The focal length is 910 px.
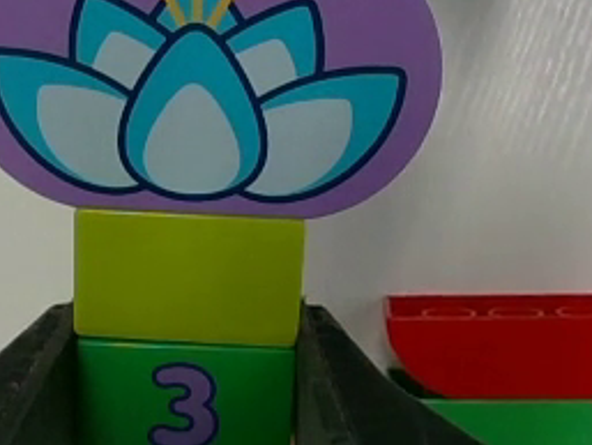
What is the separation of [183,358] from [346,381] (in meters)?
0.031

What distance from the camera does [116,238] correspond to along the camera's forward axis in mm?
122

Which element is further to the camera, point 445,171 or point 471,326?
point 445,171

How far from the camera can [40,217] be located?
0.804ft

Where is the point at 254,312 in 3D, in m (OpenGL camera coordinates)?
(-0.006, -0.013, -0.126)

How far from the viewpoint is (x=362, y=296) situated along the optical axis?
24.0 cm

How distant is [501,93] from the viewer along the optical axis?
0.765ft

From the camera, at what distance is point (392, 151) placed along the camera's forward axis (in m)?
0.119

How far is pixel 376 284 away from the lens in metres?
0.240

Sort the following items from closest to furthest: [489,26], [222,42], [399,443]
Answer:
[399,443] < [222,42] < [489,26]

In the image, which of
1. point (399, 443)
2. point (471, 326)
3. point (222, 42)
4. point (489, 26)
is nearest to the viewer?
point (399, 443)

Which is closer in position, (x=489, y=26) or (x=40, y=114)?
(x=40, y=114)

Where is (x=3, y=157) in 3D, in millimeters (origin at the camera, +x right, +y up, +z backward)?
(-39, 9, -117)

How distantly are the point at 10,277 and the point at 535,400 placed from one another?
141 millimetres

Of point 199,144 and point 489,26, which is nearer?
point 199,144

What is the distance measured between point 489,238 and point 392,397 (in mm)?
141

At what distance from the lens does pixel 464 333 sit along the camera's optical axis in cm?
20.9

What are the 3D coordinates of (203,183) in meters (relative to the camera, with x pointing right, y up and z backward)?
(-0.012, 0.005, -0.119)

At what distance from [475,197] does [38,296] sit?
121 millimetres

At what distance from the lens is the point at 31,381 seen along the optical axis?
0.105m

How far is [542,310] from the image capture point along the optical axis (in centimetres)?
23.3

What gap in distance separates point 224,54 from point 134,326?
4.1cm
